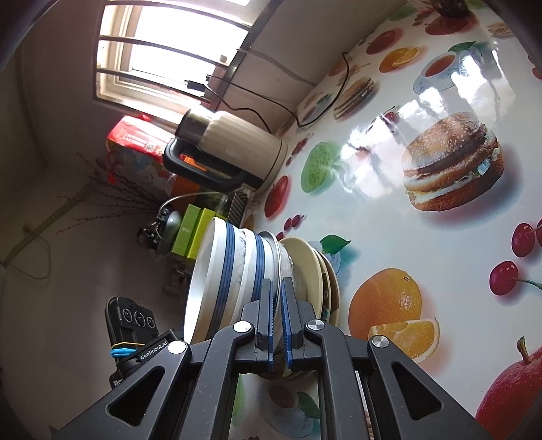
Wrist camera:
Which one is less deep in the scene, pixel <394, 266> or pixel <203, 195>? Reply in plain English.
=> Pixel <394, 266>.
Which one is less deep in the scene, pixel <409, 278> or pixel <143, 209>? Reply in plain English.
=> Pixel <409, 278>.
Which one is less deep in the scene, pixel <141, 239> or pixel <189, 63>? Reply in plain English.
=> Pixel <189, 63>.
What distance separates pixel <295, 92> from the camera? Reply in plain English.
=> Looks like 476 mm.
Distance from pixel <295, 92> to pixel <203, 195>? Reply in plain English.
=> Roughly 413 mm in a straight line.
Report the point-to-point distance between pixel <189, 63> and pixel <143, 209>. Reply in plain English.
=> It comes to 705 mm.
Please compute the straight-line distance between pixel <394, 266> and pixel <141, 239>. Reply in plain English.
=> 1184 mm
